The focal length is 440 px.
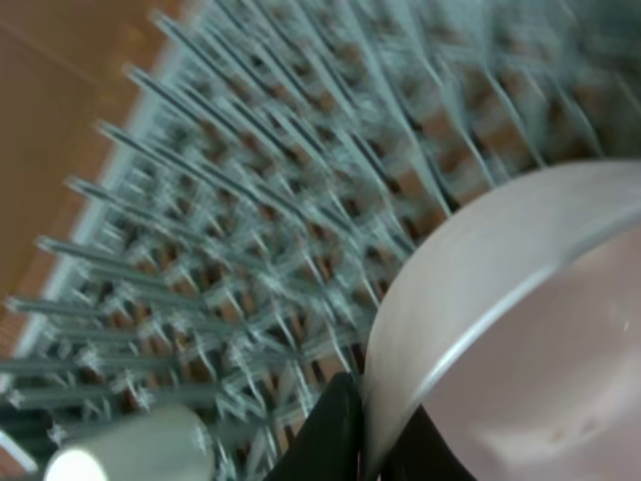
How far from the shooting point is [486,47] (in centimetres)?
33.4

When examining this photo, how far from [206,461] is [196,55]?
13.94 inches

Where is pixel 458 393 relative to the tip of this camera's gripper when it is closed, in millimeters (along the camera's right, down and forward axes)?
(33, 11, 28)

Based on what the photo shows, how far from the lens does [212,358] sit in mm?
364

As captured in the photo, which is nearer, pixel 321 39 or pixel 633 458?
pixel 633 458

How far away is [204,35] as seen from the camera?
0.459 m

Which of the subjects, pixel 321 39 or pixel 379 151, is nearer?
pixel 379 151

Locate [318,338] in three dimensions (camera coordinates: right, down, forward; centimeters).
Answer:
(-0.1, 7.5, 33.2)

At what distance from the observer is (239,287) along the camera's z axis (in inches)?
14.58

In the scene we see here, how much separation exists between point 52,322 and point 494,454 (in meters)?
0.438

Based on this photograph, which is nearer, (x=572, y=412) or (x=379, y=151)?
(x=572, y=412)

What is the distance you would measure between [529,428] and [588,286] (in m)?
0.047

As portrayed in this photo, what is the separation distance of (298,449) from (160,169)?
0.426 meters

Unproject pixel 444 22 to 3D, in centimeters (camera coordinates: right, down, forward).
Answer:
(10.4, -18.4, 35.5)

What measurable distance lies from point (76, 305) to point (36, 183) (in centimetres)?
18.0

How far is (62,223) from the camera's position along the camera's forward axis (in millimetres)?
512

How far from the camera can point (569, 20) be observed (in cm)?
29.9

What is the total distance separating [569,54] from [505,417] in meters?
0.290

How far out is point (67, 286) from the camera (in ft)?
1.462

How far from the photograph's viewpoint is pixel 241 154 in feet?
1.337

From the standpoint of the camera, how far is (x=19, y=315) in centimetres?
50.0

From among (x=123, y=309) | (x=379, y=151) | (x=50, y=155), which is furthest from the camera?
(x=50, y=155)

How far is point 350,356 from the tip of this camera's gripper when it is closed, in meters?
0.230

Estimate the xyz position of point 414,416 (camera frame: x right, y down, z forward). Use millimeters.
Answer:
(15, 28, 69)

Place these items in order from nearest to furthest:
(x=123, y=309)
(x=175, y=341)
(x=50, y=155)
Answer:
(x=175, y=341) → (x=123, y=309) → (x=50, y=155)

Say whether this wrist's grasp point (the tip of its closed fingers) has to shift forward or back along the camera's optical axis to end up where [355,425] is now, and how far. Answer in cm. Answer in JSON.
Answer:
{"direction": "back", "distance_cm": 2.4}

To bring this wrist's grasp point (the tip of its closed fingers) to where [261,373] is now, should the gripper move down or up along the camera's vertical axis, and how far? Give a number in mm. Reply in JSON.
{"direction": "down", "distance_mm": 70}
